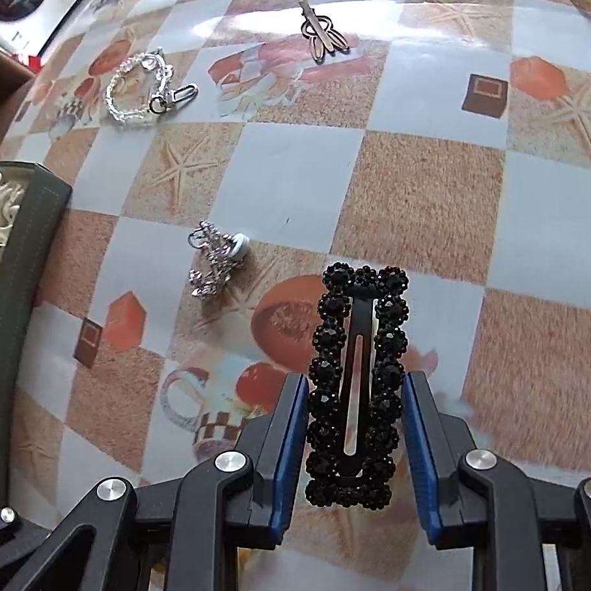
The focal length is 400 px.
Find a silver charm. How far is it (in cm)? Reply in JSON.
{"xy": [217, 258], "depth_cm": 17.1}
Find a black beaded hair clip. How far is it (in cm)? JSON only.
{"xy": [356, 381], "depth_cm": 12.1}
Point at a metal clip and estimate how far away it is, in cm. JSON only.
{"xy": [321, 34], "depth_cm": 20.2}
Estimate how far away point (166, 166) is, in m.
0.203
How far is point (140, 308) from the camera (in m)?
0.184
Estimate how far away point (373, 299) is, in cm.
12.9
